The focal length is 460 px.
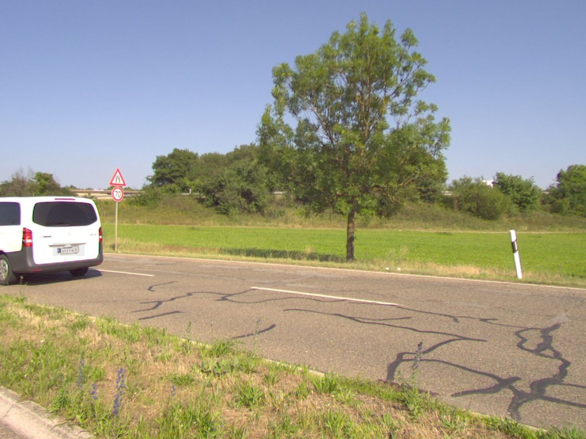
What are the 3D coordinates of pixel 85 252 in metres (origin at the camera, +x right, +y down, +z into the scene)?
(-4.12, 0.63, 8.88)

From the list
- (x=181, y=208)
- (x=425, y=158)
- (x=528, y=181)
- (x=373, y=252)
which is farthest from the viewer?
(x=528, y=181)

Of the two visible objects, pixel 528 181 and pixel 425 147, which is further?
pixel 528 181

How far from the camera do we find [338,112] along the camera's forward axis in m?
16.9

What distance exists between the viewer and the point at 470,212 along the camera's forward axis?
63229mm

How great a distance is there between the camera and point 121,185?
61.7ft

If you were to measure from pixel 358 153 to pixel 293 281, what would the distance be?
7.72 metres

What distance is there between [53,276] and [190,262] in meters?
5.40

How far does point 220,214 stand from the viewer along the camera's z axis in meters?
58.7

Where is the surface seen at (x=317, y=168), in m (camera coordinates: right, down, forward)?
(0.73, -1.52, 13.97)

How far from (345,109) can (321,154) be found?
243 centimetres

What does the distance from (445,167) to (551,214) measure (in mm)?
63470

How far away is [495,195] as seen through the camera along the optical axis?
60781 mm

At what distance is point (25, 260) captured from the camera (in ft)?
28.7

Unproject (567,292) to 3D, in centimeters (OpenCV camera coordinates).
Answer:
(472, 122, 821)

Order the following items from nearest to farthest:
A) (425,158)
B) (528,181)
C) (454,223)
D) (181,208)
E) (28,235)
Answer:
(28,235)
(425,158)
(454,223)
(181,208)
(528,181)

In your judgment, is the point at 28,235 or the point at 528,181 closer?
the point at 28,235

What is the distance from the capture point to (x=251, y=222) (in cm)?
5561

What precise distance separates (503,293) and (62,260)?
8.00 m

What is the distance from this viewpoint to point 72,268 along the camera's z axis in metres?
8.65

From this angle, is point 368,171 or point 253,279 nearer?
point 253,279

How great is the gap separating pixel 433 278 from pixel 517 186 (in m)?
64.7

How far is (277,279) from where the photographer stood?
32.8 feet
